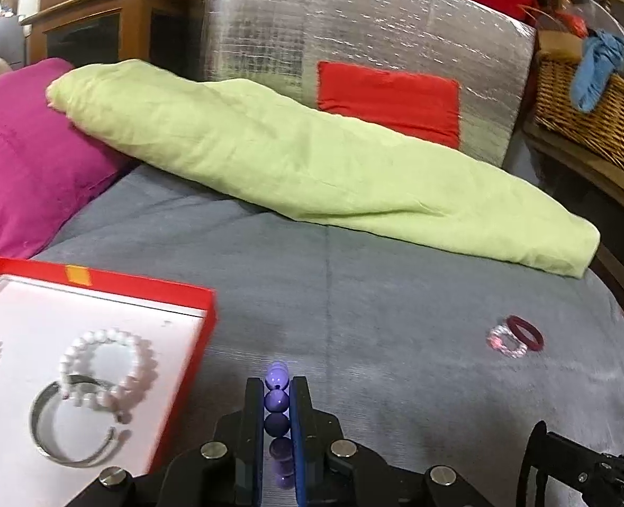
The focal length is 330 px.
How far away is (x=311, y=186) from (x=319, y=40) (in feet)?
2.24

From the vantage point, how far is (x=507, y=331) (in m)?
0.28

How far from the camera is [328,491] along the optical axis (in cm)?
6.2

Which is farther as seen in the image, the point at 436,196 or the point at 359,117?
the point at 359,117

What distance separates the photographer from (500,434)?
186 mm

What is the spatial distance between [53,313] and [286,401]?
22.2 centimetres

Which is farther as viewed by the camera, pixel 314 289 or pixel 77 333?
pixel 314 289

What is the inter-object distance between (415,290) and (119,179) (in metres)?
0.42

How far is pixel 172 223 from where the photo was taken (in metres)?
0.34

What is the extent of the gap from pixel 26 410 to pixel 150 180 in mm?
342

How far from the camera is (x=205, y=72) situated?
84.0 cm

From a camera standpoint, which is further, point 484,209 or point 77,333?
point 484,209

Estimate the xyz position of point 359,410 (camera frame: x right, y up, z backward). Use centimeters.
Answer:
(3.4, -10.2, -19.6)

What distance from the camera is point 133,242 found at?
12.04 inches

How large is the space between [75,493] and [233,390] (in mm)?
122

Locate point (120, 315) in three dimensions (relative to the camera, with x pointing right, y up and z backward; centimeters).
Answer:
(-14.4, -4.3, -21.2)

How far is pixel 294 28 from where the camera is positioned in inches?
30.56

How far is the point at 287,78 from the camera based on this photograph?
2.843ft

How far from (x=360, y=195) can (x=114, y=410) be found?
34.0 centimetres

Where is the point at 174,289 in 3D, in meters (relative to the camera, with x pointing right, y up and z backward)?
(-0.095, -0.024, -0.211)

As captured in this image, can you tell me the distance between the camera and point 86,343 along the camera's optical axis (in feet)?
0.59

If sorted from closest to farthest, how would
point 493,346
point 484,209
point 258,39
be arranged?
point 493,346, point 484,209, point 258,39

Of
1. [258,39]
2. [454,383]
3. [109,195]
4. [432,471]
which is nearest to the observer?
[432,471]
